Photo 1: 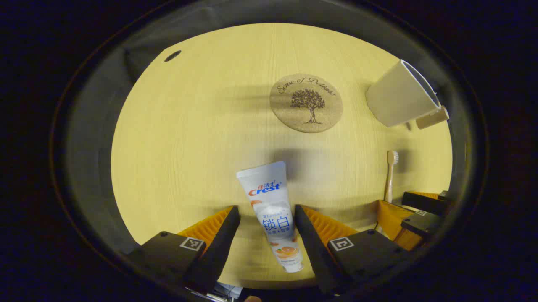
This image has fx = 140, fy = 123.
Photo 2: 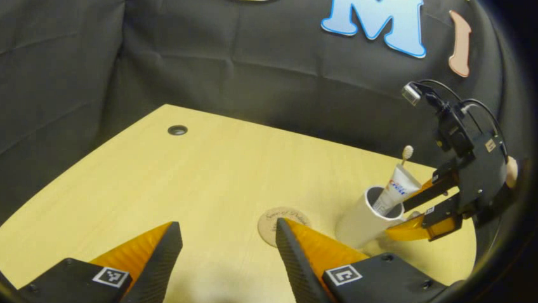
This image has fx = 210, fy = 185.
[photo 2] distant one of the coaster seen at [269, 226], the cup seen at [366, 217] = coaster
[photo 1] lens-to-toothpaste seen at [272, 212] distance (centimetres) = 11.7
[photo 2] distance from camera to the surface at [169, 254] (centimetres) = 10.1
